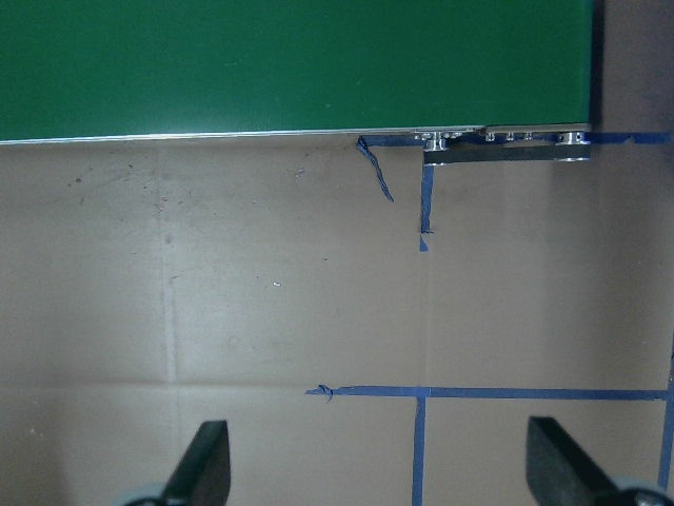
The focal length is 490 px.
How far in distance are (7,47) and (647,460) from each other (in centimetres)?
67.7

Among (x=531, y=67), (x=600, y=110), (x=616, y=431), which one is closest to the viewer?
(x=531, y=67)

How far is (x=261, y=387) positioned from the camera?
1.579ft

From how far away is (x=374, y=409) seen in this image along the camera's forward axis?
1.575 feet

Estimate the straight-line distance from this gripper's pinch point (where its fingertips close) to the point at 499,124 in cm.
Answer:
27.9

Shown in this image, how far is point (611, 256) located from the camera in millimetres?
448

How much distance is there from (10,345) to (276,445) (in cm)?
28.4

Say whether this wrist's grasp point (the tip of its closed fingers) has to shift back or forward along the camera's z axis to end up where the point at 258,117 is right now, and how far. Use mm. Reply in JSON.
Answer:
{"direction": "forward", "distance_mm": 215}

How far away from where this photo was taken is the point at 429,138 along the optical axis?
1.296 ft

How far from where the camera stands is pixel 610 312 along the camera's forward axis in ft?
1.50

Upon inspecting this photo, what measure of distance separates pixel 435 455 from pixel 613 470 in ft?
0.57

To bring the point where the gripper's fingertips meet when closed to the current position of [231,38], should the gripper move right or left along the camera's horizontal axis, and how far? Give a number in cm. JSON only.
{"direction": "left", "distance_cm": 9.4}

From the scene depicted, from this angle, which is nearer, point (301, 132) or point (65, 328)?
point (301, 132)

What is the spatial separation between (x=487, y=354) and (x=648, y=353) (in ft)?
0.49

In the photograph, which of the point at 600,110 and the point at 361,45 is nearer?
the point at 361,45

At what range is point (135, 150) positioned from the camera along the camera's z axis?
0.45 metres

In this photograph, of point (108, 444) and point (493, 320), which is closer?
point (493, 320)

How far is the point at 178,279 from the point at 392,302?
8.08 inches

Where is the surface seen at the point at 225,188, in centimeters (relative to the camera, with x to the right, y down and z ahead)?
(-10.4, -6.2, 45.3)

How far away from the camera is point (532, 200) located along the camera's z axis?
17.46 inches

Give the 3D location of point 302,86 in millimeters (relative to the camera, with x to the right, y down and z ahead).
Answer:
(-27, -128, 372)

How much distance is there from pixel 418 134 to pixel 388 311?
0.550ft

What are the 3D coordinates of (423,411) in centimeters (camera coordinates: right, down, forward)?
(8.4, 15.4, 47.8)

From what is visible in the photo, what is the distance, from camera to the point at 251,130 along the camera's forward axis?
376 mm

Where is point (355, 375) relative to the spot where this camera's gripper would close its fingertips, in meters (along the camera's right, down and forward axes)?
(0.004, 0.060, 0.315)

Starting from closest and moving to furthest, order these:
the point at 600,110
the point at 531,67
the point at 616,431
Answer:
the point at 531,67
the point at 600,110
the point at 616,431

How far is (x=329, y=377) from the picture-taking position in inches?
18.79
